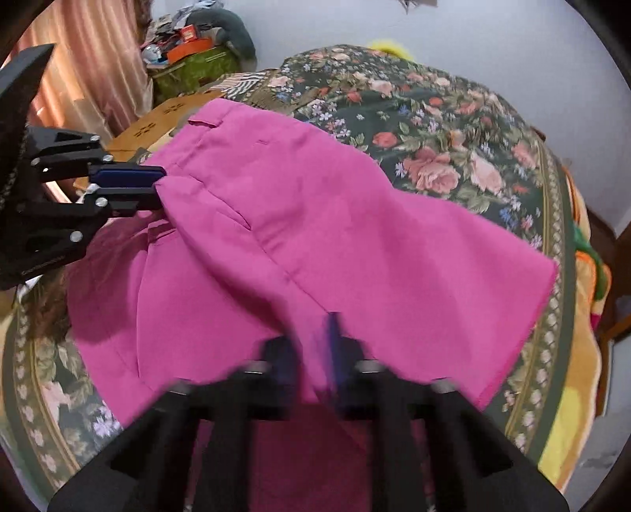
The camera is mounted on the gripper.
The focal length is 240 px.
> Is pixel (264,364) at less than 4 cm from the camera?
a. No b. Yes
a
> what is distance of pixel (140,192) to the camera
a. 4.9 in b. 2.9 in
a
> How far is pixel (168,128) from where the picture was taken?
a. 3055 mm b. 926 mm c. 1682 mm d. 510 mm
d
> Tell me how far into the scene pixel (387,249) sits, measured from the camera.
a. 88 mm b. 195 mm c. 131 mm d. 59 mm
c
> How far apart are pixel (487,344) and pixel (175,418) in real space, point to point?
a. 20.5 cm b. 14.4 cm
b
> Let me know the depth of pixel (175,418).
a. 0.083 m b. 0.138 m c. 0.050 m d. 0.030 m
c
